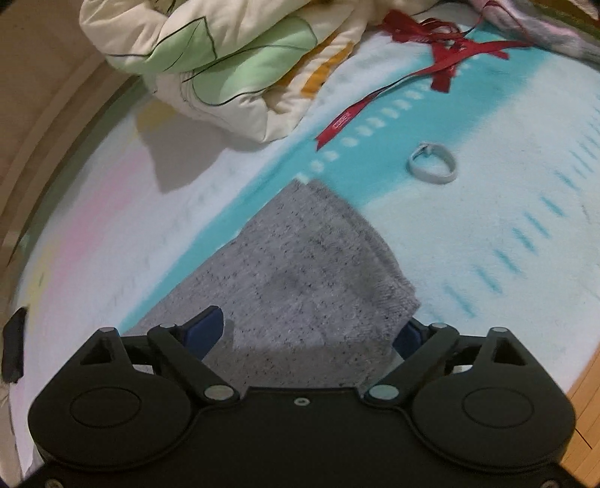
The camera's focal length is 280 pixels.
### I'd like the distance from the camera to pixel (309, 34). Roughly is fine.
20 cm.

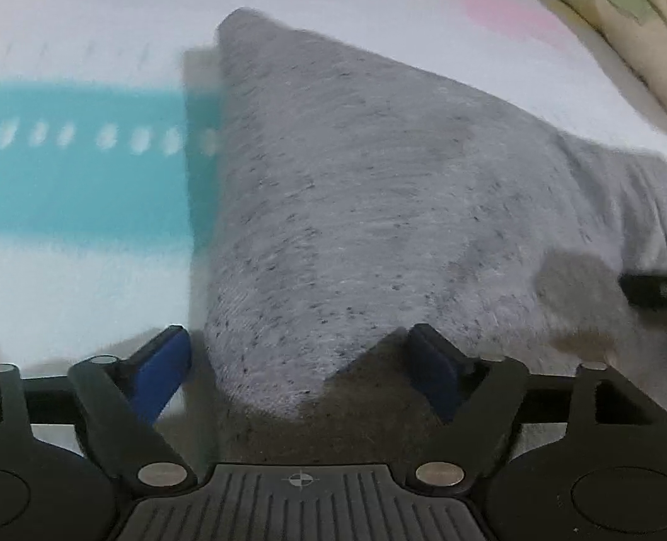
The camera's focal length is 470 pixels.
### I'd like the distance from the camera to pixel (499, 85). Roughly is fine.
31 cm.

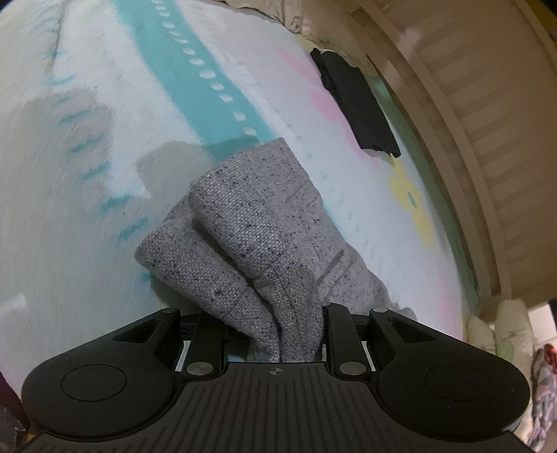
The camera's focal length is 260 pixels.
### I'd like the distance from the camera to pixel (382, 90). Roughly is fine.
85 cm.

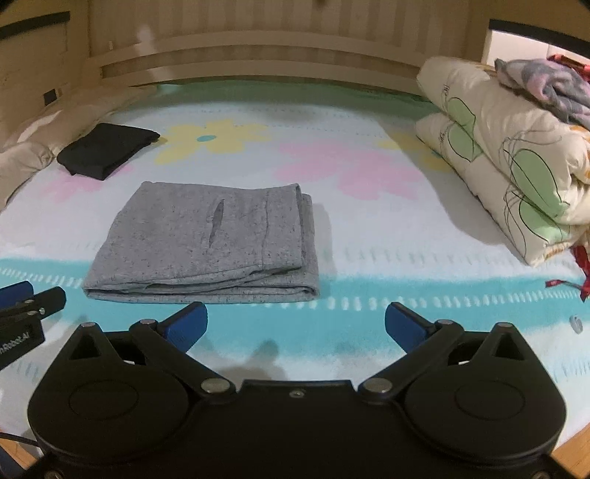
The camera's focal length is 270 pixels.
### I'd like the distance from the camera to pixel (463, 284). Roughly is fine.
32 cm.

